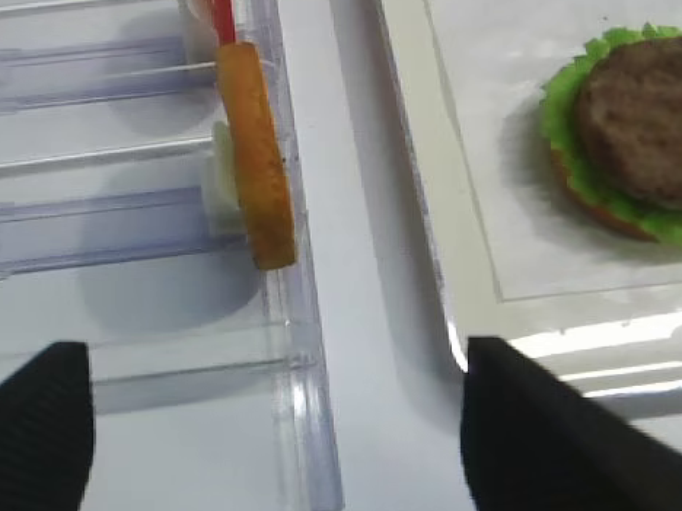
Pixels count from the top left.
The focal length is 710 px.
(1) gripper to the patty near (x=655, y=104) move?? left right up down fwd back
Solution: Right: 17.4 centimeters; up: 0.2 centimeters; forward: 21.9 centimeters
